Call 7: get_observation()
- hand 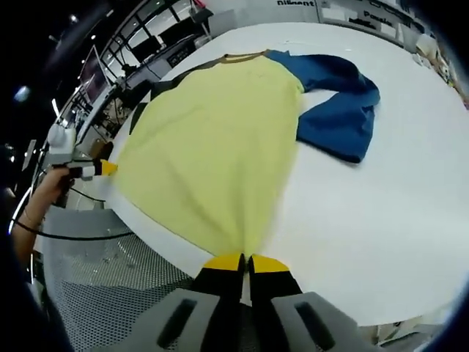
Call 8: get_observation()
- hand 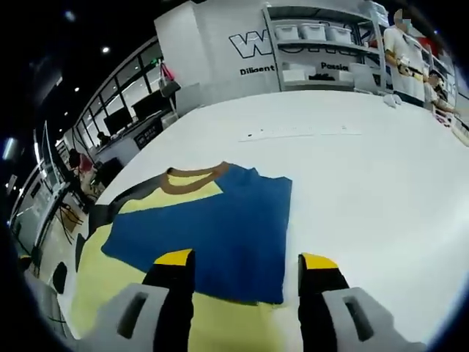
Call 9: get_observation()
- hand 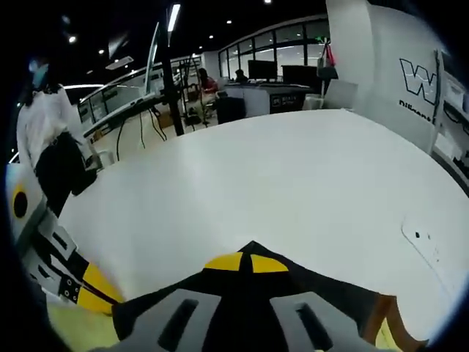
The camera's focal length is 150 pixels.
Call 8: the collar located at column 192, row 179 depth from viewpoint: 25.6 centimeters
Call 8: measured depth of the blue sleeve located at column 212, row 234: 16.1 centimeters
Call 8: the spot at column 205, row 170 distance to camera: 26.7 centimeters
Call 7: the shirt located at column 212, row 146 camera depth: 18.7 centimeters
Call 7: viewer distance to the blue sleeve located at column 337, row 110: 14.9 centimeters
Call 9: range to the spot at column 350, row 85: 124.0 centimeters
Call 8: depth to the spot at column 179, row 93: 183.7 centimeters
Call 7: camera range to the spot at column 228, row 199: 14.8 centimeters
